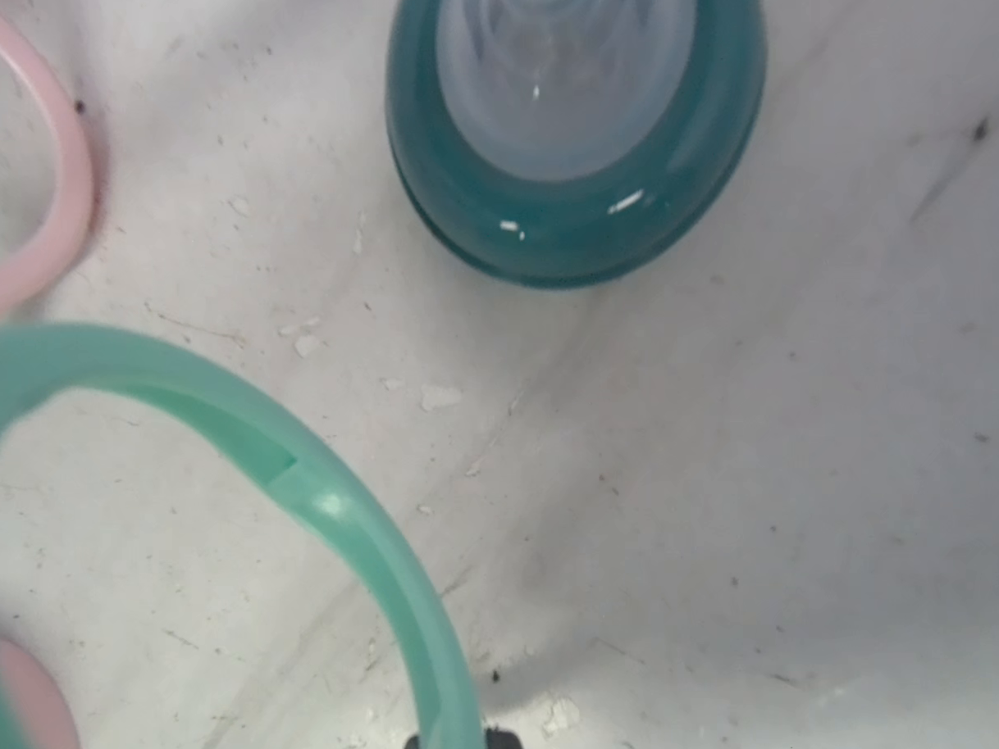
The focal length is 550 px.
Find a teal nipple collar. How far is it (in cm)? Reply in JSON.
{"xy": [575, 251], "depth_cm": 9.9}
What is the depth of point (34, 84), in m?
0.143
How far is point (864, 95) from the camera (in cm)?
9.7
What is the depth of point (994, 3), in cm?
9.1
